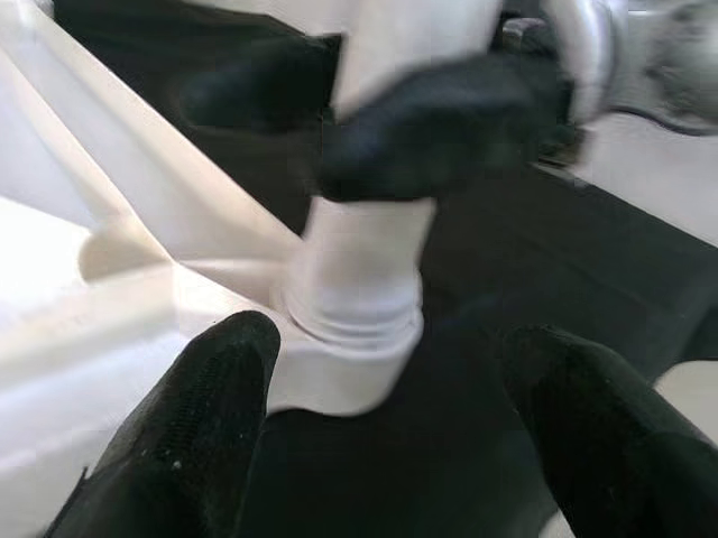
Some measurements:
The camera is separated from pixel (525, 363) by 9 cm.
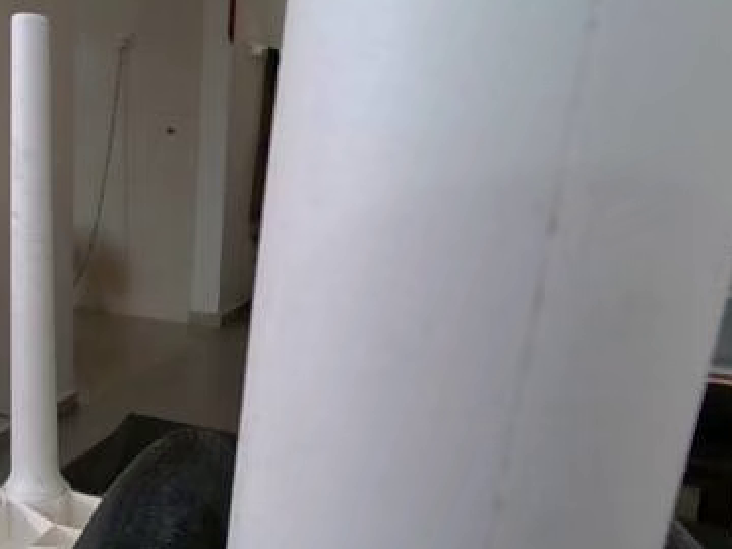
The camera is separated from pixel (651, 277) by 6 cm.
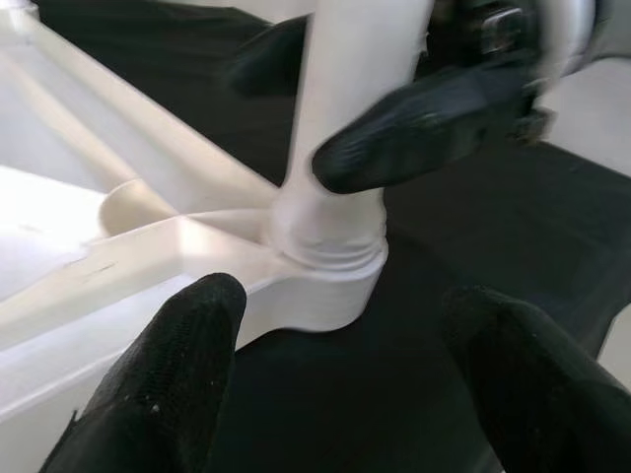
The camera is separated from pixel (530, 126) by 13 cm.
